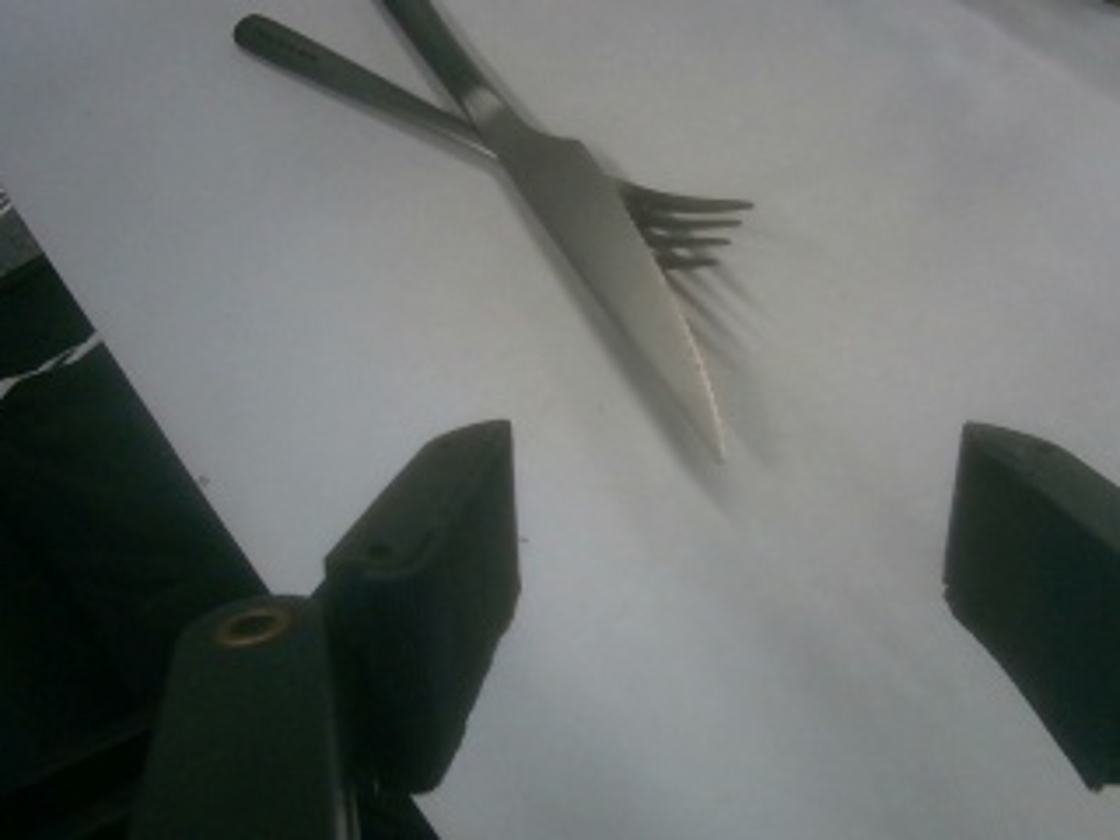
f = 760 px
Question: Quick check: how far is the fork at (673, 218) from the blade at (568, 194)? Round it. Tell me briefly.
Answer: Around 1 inch, point to point.

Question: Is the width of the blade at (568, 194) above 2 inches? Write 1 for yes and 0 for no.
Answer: 0

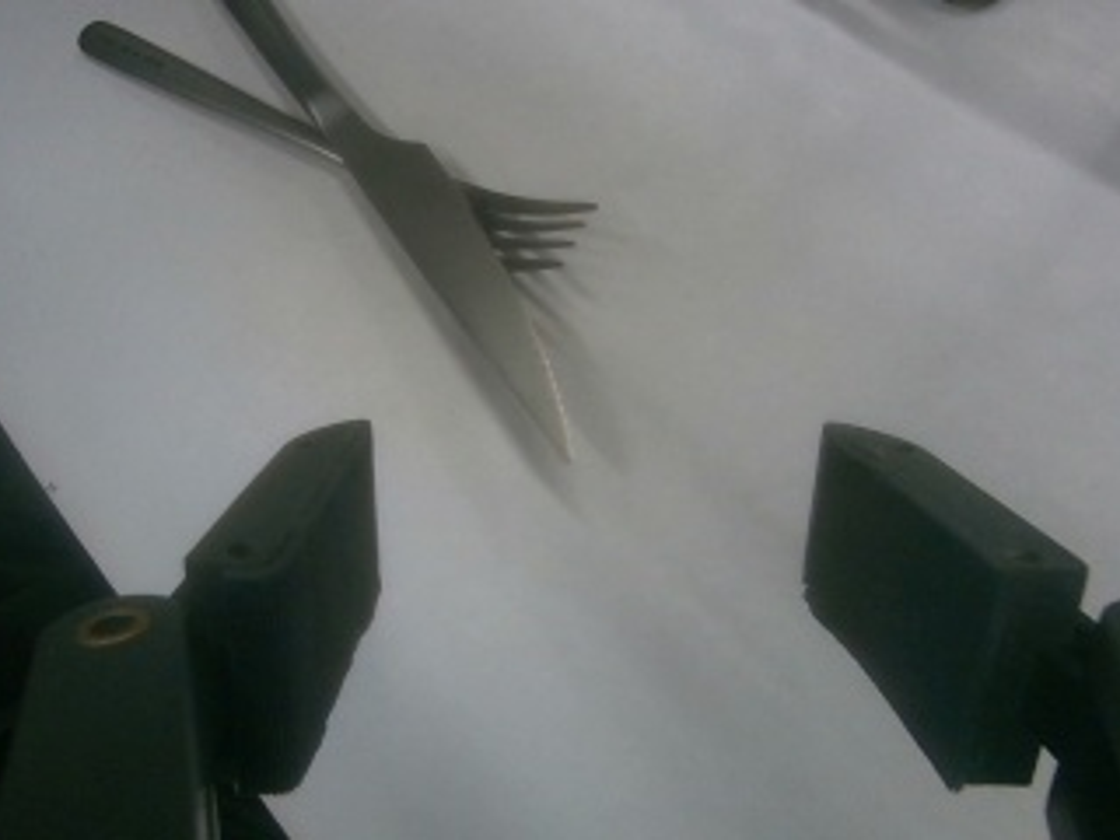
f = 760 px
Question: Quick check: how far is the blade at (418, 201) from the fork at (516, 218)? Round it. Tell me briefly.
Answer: Around 1 inch, point to point.

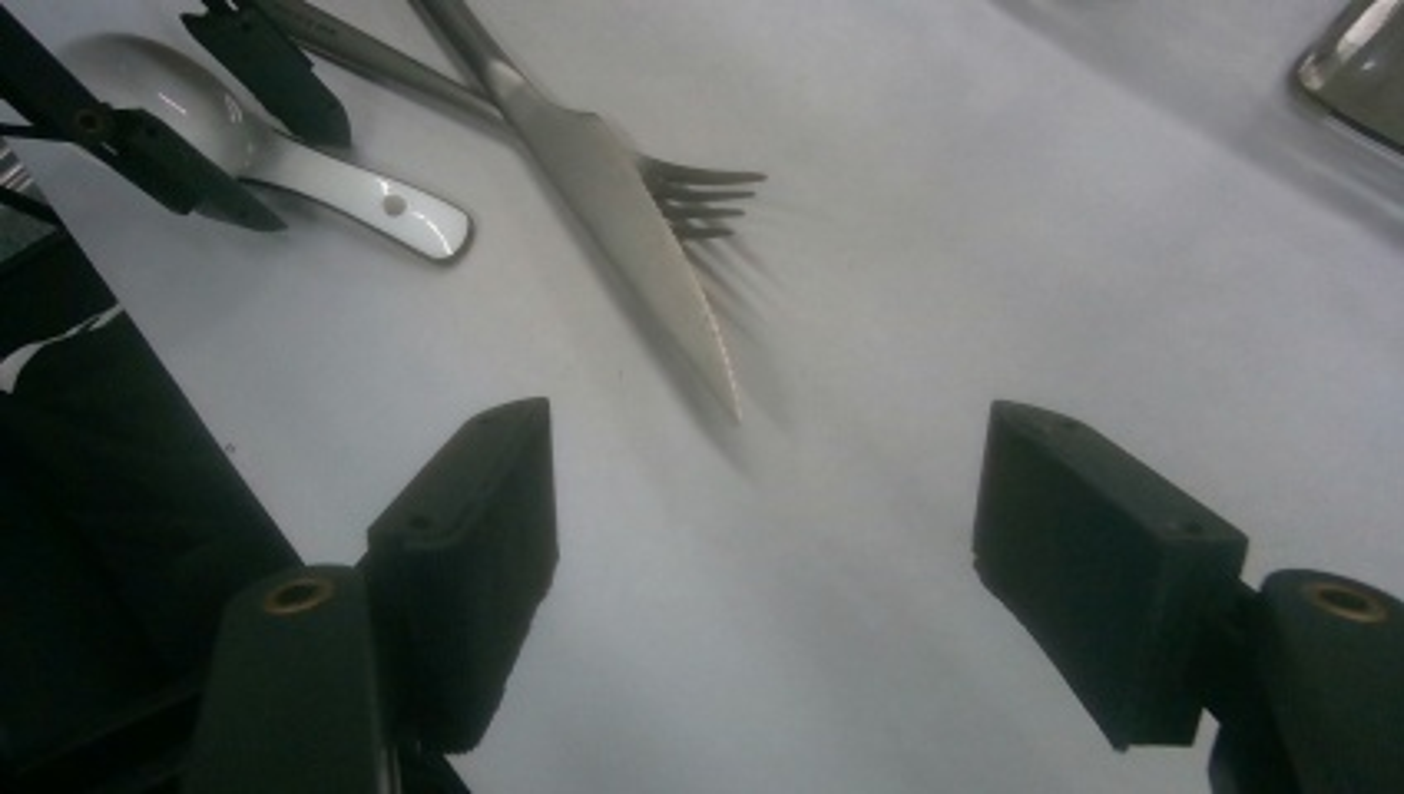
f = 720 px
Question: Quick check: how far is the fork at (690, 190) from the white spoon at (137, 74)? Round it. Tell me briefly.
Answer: Around 7 inches, point to point.

